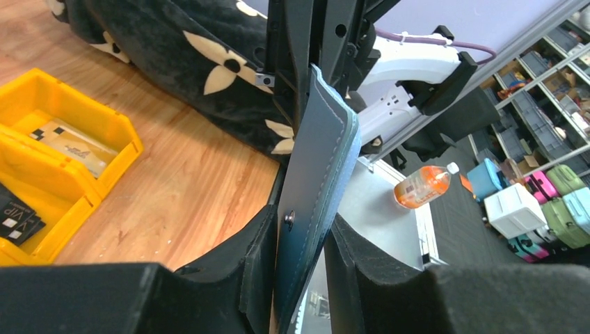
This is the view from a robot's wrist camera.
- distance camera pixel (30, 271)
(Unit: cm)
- 3.4 centimetres
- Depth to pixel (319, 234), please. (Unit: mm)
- 98 millimetres
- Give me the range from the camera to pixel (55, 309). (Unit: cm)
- 3.1 centimetres
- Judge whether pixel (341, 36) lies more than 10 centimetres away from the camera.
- yes
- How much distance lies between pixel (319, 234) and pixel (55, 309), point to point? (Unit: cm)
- 7.5 centimetres
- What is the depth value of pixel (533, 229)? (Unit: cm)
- 329.3 centimetres
